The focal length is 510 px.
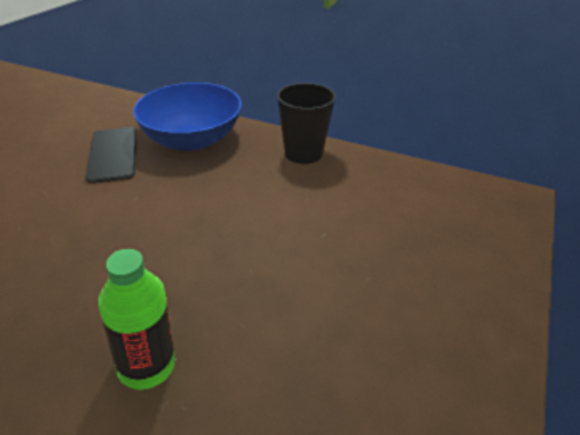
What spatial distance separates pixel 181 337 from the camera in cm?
52.8

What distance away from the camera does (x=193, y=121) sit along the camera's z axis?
86.0cm

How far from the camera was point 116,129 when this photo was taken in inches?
32.67

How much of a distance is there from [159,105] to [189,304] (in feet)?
1.370

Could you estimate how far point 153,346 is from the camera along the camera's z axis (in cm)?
45.3

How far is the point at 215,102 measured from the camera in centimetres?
85.9

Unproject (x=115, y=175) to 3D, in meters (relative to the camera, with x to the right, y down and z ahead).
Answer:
(-0.261, -0.063, 0.727)

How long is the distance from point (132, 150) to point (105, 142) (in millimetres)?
57

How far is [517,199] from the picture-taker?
72.6 cm

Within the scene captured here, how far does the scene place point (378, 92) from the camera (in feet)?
8.629

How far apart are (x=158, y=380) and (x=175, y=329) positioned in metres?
0.063

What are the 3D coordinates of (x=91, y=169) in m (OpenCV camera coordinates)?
(-0.303, -0.073, 0.737)

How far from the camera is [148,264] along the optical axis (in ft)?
1.981

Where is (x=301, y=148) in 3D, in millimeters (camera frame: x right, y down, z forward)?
(15, -105, 755)

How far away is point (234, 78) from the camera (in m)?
2.745

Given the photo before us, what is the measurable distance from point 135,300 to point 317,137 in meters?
0.410
